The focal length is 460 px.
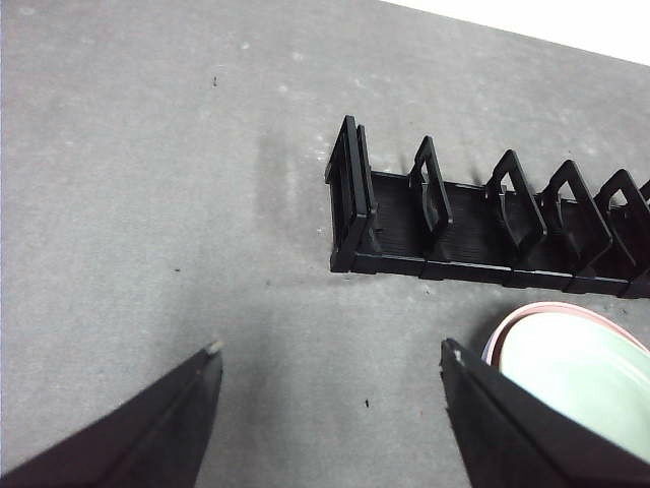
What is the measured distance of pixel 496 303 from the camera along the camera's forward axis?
0.428 metres

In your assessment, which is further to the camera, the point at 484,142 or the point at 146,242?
the point at 484,142

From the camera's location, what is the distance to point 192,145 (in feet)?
1.473

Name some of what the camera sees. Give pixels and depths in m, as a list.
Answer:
- black rack (488, 229): 0.466 m

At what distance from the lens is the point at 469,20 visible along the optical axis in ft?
2.482

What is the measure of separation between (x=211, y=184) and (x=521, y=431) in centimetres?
38.6

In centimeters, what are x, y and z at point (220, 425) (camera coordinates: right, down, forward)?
(-7.4, 12.0, 30.8)

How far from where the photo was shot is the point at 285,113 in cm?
51.2

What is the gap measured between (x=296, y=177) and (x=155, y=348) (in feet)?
0.694

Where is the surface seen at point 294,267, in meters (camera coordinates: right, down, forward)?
(-0.033, 0.020, 0.396)

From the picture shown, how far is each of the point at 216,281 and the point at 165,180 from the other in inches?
4.50

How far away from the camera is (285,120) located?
505 mm

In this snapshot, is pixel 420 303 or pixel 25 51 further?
pixel 25 51

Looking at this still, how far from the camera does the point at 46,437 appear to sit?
11.01 inches

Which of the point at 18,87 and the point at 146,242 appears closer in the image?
the point at 146,242

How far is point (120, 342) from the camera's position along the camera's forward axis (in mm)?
324

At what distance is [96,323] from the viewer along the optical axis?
0.327 m

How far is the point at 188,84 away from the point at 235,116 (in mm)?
65
